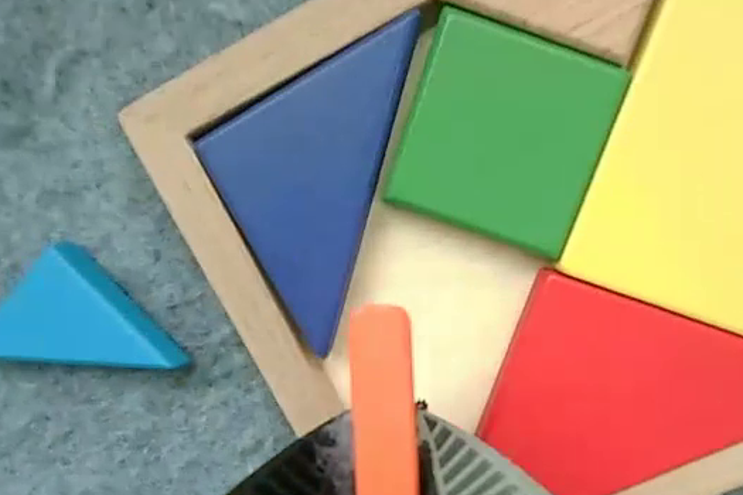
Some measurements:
If the gripper were lined up over the big yellow triangle at 706,222 but meant to reach the blue triangle at 295,164, which way should it shift in the image, left or right?
A) left B) right
A) left
To move the blue triangle at 295,164 onto the spot of the big yellow triangle at 706,222 by the shortest path, which way does it go in the image, right or left?
A) left B) right
B) right
If this image were displayed normally, would the green square show up on the left or right half?
A) right B) left
A) right
Which of the big yellow triangle at 706,222 or the green square survives longer if the picture is cropped upward from its bottom?
A) the big yellow triangle B) the green square
B) the green square
